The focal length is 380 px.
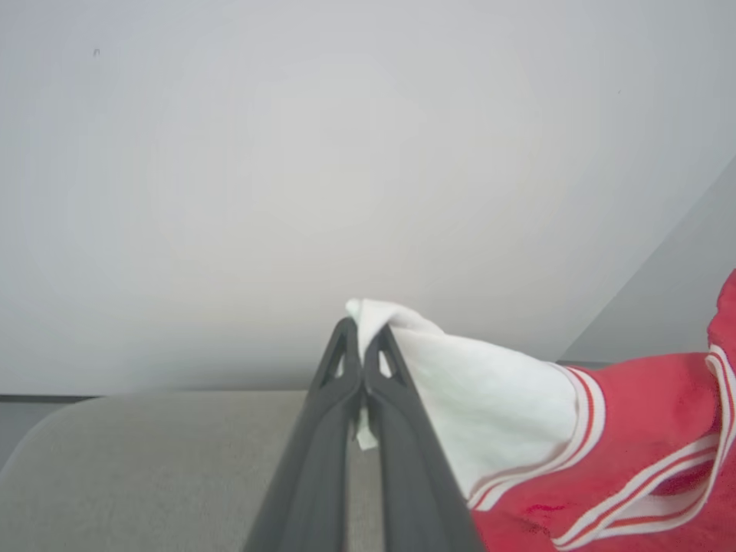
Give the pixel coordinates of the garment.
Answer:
(646, 460)

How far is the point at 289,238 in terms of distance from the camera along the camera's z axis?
1.795ft

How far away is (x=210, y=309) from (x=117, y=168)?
0.247 metres

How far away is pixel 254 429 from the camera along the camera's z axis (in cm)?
43.0

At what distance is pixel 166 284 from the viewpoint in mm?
556

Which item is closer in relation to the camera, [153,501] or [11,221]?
[153,501]

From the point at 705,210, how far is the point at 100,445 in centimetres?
86.4

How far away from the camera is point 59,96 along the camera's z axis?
37.6 cm

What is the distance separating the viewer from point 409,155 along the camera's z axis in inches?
17.50

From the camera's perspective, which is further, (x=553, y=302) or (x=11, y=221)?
(x=553, y=302)

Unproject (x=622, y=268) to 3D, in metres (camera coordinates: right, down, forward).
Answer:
(0.414, -0.012, 0.611)

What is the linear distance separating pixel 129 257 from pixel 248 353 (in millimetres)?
244

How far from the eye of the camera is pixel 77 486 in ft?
1.180

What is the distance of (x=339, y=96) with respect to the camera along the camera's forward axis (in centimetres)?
38.8

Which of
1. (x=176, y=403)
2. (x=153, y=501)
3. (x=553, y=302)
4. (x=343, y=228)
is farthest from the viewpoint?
(x=553, y=302)

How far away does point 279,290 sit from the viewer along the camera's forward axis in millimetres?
630

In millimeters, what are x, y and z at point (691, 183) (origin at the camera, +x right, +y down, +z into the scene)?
(427, -122, 481)

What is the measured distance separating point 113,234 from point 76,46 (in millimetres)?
240
